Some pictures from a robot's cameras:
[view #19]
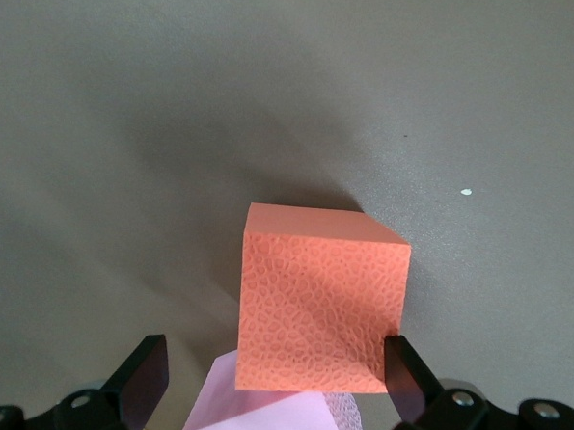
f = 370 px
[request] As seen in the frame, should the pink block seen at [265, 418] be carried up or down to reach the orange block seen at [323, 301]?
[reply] Up
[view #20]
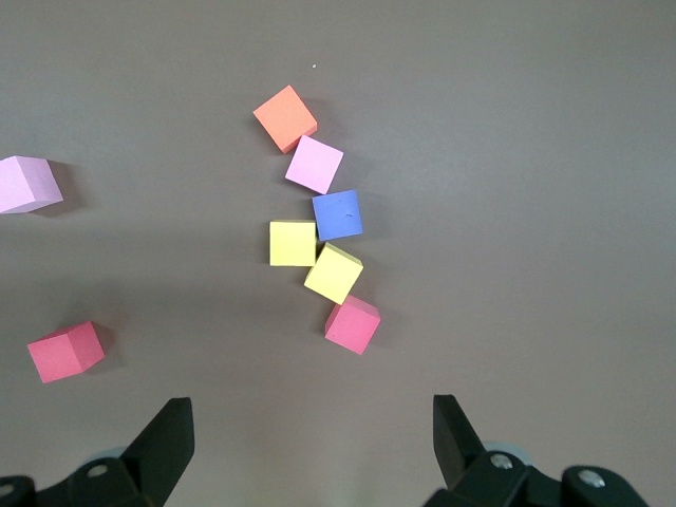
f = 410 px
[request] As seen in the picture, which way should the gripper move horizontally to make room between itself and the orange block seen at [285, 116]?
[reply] Right
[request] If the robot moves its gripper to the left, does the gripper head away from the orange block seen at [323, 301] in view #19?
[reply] Yep
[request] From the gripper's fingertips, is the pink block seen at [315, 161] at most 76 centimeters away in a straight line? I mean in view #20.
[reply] Yep
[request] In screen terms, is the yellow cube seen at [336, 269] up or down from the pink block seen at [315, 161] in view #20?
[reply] Down
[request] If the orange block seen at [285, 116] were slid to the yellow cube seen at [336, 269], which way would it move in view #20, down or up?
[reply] Down
